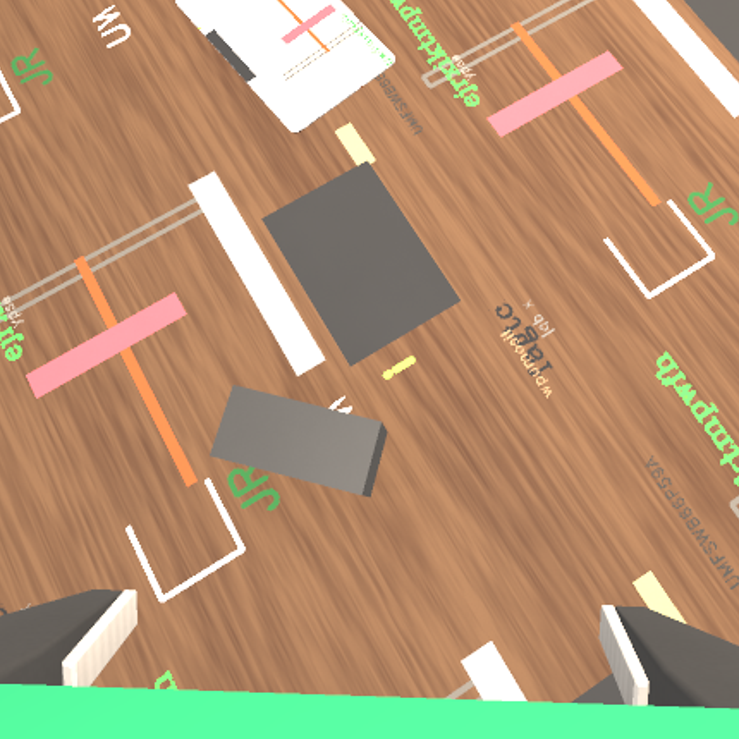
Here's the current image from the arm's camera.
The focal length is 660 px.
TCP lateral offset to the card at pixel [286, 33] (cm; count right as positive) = -5.2
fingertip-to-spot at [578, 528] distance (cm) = 12.9
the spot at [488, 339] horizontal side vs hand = right
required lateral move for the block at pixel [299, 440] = left
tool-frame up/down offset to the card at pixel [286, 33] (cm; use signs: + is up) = 14.5
